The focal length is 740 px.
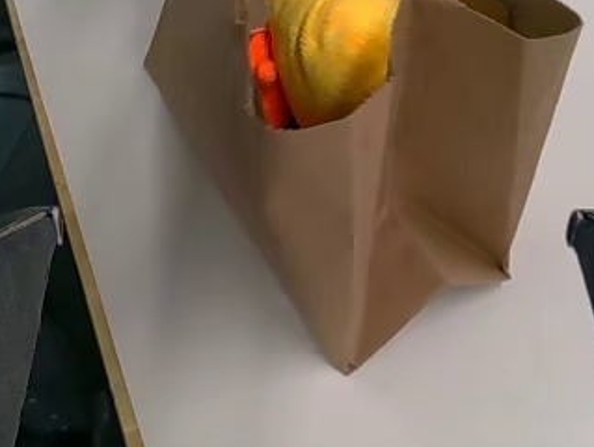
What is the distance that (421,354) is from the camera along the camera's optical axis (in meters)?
0.274

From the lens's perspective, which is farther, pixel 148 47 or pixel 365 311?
pixel 148 47

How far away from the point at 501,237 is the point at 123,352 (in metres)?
0.143

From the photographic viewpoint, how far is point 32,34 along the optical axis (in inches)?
14.97

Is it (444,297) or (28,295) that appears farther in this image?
(444,297)

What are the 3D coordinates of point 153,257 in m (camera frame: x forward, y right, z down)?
(0.300, -0.059, 0.014)

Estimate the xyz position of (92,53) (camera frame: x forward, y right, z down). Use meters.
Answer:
(0.371, -0.105, -0.088)

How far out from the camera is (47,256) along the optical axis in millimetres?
101

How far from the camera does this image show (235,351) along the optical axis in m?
0.275

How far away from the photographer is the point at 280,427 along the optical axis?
25.9 cm

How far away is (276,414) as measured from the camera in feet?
0.859

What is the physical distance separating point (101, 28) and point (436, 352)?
240 millimetres

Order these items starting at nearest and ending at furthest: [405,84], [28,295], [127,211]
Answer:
[28,295] → [405,84] → [127,211]

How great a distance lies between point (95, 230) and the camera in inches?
12.14

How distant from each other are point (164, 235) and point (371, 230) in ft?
0.361

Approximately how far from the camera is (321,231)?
0.226 m

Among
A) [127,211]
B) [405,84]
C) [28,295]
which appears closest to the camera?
[28,295]

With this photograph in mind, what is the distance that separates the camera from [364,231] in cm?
22.2

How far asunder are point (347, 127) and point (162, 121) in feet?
0.552

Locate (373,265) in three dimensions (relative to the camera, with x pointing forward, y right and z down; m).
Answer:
(0.242, 0.025, 0.014)

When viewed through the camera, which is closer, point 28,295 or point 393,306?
point 28,295
